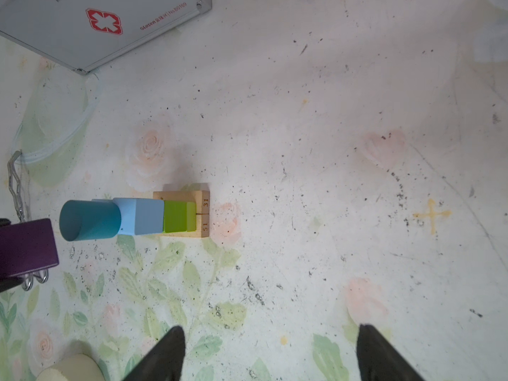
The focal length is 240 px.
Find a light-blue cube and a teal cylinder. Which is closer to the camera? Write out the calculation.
Light-blue cube: pixel (141, 213), depth ≈ 20.5 cm
Teal cylinder: pixel (89, 219), depth ≈ 18.4 cm
Comparison: 18.4 < 20.5
Answer: teal cylinder
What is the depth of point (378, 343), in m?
0.080
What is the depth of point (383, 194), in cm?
21.0
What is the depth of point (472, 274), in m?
0.184
